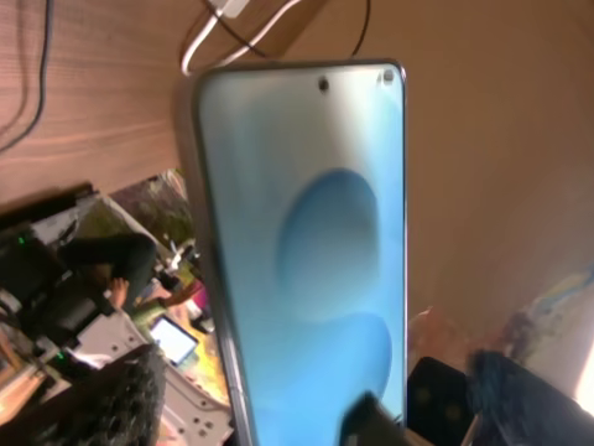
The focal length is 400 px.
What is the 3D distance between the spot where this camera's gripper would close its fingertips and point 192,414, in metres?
0.415

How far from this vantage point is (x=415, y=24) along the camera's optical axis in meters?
0.762

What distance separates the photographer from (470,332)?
0.967 meters

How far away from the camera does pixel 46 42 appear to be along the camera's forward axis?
321 millimetres

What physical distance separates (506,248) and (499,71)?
38.2cm

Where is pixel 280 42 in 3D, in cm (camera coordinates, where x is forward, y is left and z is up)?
(76.2, 3.0, 34.1)

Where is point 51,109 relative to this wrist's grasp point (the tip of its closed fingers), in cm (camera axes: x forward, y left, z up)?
(29.7, 23.6, 14.1)

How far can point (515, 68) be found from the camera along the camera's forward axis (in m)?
0.746

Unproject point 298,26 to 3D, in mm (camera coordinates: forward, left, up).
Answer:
(774, -5, 378)

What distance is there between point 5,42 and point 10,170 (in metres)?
0.167

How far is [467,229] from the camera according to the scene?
88.1 cm

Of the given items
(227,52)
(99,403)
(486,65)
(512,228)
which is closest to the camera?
(99,403)

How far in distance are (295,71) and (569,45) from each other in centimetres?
85.8

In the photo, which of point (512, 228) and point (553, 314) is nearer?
point (512, 228)

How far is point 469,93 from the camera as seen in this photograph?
30.78 inches

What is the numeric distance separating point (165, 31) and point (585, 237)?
0.888 m

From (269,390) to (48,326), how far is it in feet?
1.450

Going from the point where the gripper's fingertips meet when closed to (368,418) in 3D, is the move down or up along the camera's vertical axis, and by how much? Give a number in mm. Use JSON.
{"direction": "down", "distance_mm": 30}

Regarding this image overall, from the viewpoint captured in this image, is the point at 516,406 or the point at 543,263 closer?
the point at 516,406

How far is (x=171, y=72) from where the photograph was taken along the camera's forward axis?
0.521 meters

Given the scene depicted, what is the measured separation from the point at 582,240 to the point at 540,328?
1753mm

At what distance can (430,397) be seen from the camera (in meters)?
0.215

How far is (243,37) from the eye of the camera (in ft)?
1.992

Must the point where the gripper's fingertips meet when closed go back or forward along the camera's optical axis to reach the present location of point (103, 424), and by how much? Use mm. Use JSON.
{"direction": "back", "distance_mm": 23}

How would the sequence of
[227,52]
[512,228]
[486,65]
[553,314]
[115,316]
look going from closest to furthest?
[115,316], [227,52], [486,65], [512,228], [553,314]

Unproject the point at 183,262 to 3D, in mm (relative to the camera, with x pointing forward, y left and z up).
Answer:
(2309, 632, -220)
